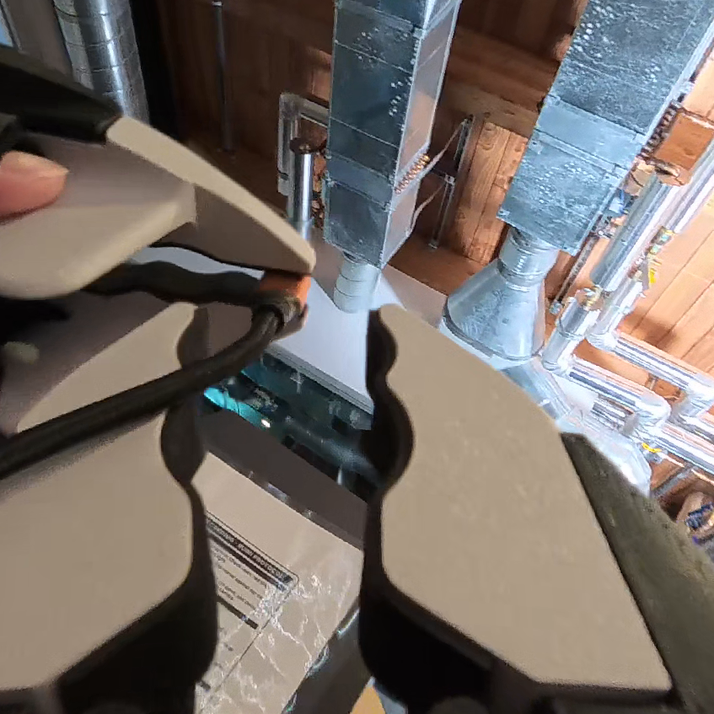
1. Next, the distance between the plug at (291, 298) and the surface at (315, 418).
A straight line from the plug at (291, 298) to the surface at (315, 418) would be 175.3 inches long.
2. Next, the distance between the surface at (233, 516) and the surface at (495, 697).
A straight line from the surface at (233, 516) to the surface at (495, 697) would be 21.1 inches long.
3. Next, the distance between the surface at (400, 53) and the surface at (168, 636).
A straight line from the surface at (400, 53) to the surface at (168, 636) would be 90.3 inches long.
